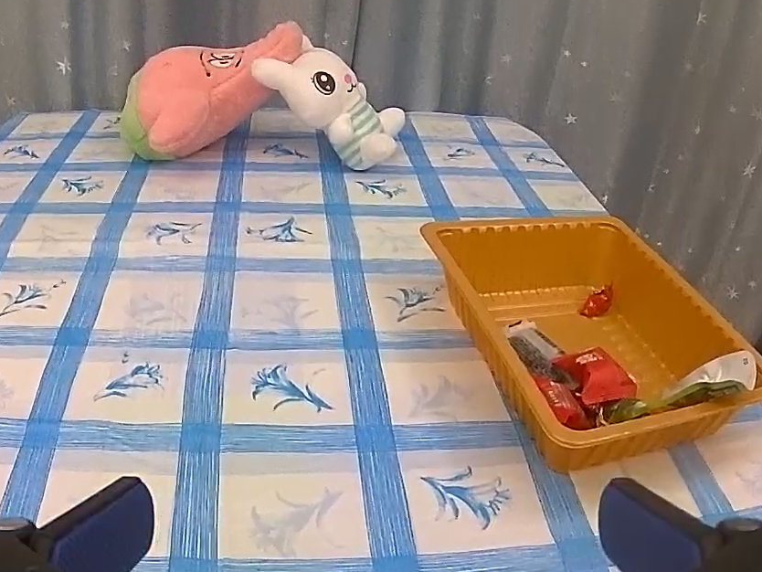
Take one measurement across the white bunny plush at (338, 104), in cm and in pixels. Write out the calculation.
Actual size ≈ 15.5 cm
Edge pixels: (293, 61), (391, 154)
Size in the image = √((391 - 293)² + (154 - 61)²) = 135 px
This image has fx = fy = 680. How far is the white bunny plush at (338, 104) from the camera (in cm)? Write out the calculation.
Distance = focal length · actual size / size in the image = 680 · 15.5 / 135 = 78.1 cm
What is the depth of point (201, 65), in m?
0.74
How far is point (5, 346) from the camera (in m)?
0.49
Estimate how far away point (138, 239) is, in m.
0.63
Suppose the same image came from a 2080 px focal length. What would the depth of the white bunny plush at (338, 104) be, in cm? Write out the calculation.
Distance = focal length · actual size / size in the image = 2080 · 15.5 / 135 = 238.8 cm
